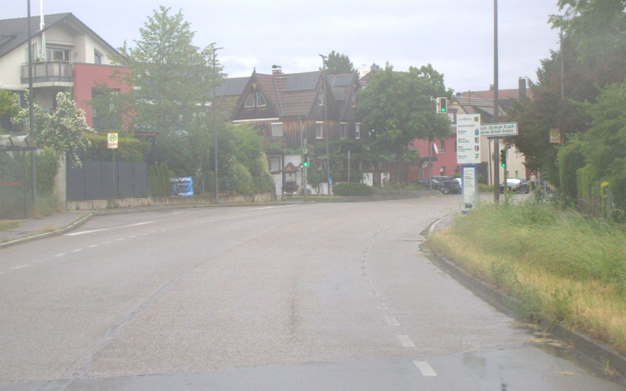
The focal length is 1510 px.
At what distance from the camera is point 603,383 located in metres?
11.5

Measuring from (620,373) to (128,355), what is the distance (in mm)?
4105

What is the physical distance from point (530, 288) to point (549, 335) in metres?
2.80

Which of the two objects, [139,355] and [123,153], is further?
[123,153]

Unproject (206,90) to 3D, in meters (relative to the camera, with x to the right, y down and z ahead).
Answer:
(-5.59, -5.50, 79.25)

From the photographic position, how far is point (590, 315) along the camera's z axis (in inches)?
556

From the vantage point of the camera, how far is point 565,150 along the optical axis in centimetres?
6491

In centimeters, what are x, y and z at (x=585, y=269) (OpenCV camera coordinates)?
(342, 92, 1915)

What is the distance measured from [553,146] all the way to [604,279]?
48.1 m

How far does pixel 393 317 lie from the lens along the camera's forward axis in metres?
16.9

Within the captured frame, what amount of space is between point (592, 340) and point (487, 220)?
1796 centimetres

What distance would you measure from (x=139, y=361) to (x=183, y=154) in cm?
6606

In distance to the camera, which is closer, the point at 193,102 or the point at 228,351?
the point at 228,351

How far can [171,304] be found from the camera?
18136mm

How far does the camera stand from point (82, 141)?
192 feet

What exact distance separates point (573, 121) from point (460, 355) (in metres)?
51.7

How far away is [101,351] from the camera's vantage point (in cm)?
1327

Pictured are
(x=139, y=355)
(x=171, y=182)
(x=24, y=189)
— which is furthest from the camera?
(x=171, y=182)

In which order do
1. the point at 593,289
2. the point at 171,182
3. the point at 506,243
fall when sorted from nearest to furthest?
the point at 593,289
the point at 506,243
the point at 171,182

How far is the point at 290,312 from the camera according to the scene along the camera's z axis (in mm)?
17299

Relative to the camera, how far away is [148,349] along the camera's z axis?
527 inches

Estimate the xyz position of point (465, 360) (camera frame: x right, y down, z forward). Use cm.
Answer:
(133, 144, 1328)
